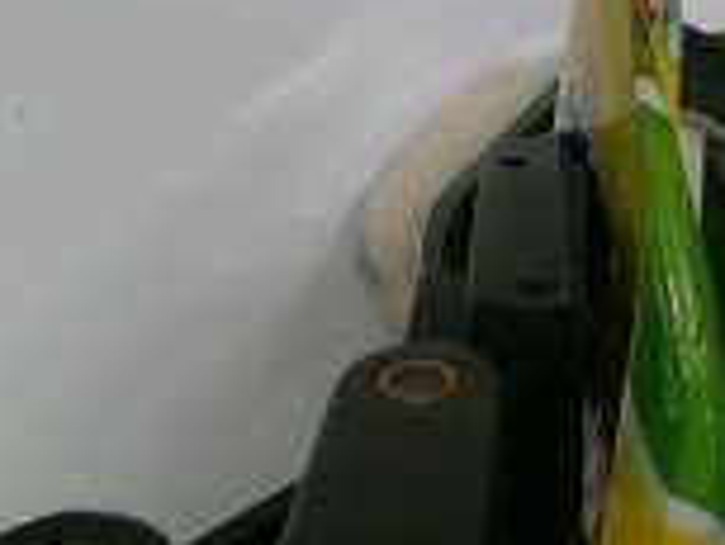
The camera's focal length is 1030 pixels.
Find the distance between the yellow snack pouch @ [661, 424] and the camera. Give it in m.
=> 0.079
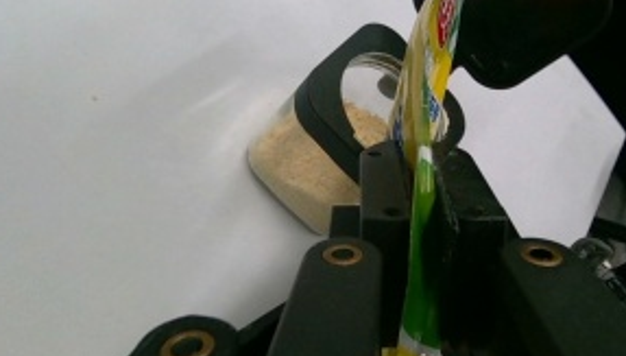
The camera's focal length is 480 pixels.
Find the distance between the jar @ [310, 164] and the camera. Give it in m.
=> 0.232
